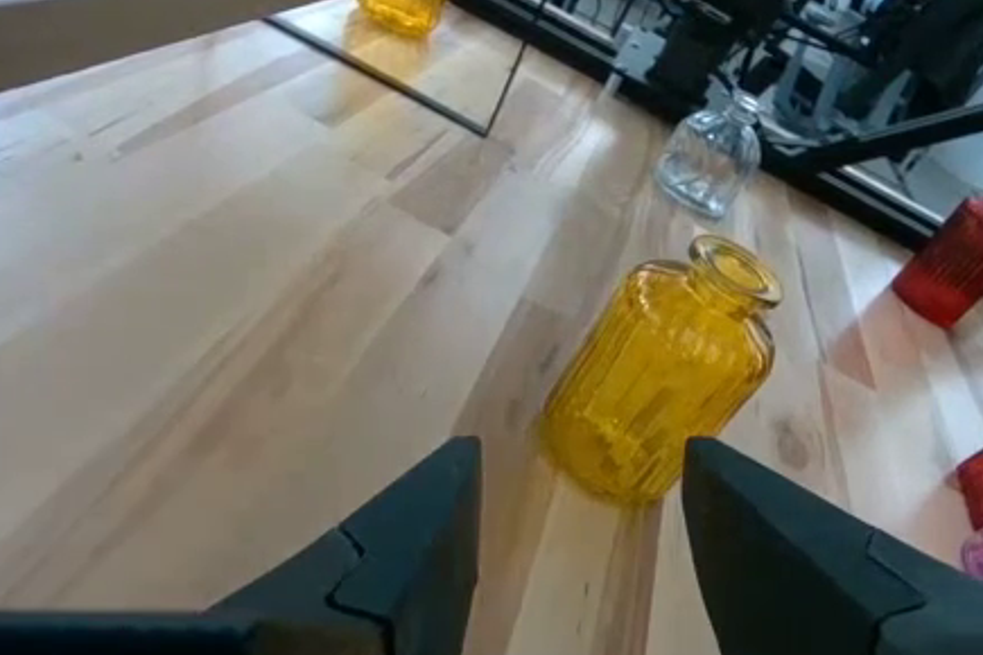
Which side of the red vase @ (981, 242), right or left from the camera's view, is farther from the amber vase @ (670, 367) for a hand to reach in?
Right
To close the gap between the red vase @ (981, 242) and the amber vase @ (670, 367) by moving only the red vase @ (981, 242), which way should the arm slide it in the image, left or right?
Left
If I tell someone to run a cable straight from the camera to one object, which needs more cable, the red vase @ (981, 242) or the amber vase @ (670, 367)?
The red vase
With y measured upward from the image's bottom edge, which of the amber vase @ (670, 367) or the red vase @ (981, 242) comes first when sorting by y ascending?
The amber vase
